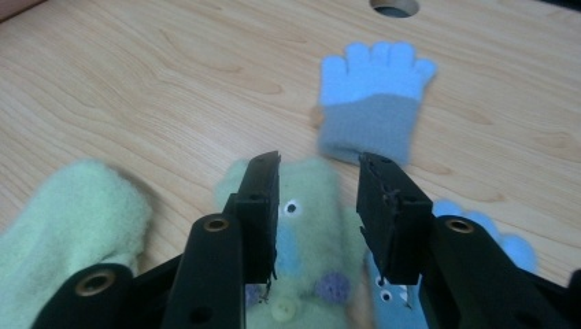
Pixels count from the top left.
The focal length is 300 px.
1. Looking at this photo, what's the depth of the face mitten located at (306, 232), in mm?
148
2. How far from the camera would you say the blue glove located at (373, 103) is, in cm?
21
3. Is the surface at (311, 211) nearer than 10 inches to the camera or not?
yes
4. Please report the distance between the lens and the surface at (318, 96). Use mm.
230
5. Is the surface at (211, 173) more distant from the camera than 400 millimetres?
no
